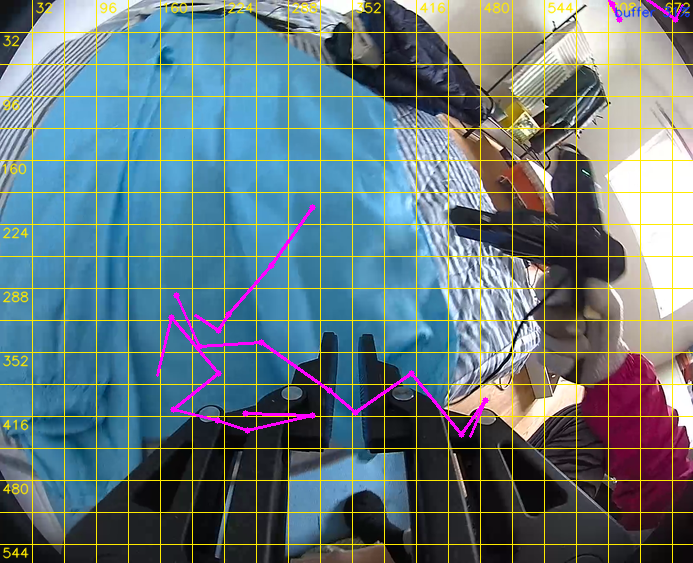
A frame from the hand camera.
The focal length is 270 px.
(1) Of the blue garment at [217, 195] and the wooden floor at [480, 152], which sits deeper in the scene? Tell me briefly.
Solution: The wooden floor is farther.
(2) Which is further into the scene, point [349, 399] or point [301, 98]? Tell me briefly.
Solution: The more distant is point [301, 98].
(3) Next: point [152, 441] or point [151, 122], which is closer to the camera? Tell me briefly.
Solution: Point [152, 441] is nearer.
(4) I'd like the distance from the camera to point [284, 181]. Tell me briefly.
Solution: Maybe 24.4 centimetres.
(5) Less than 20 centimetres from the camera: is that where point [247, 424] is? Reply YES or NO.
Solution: YES
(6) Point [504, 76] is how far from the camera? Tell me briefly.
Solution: Estimated at 154.0 centimetres.
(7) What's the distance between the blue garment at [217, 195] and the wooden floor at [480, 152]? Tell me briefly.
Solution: My estimate is 226.1 centimetres.
